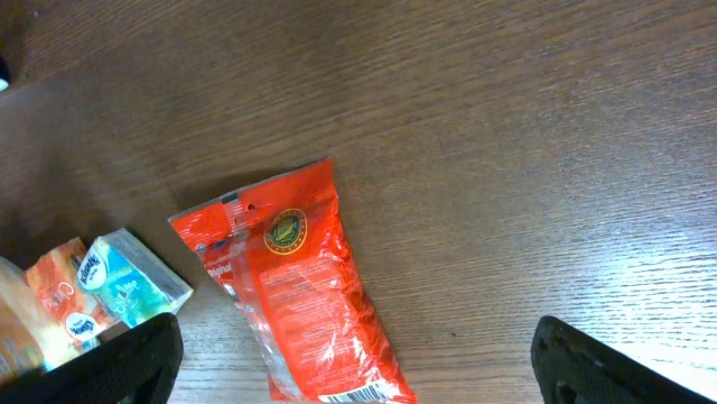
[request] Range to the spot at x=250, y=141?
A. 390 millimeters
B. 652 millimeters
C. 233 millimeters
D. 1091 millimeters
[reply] C
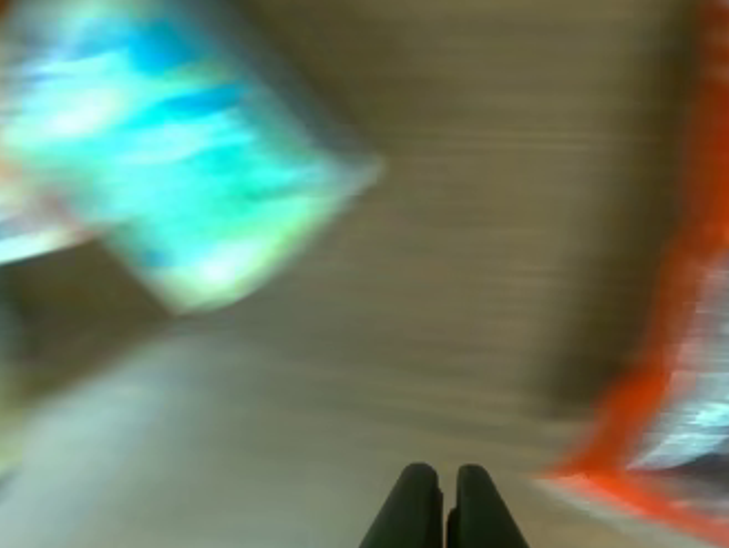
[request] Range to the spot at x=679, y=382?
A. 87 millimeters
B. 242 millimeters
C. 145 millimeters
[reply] C
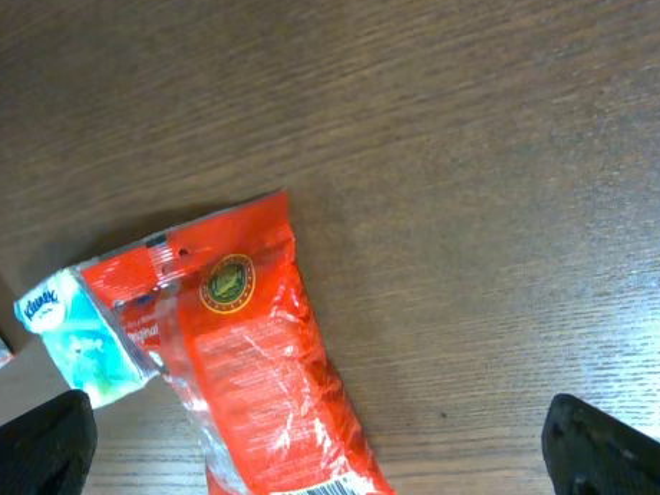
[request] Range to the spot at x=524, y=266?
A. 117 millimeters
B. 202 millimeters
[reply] B
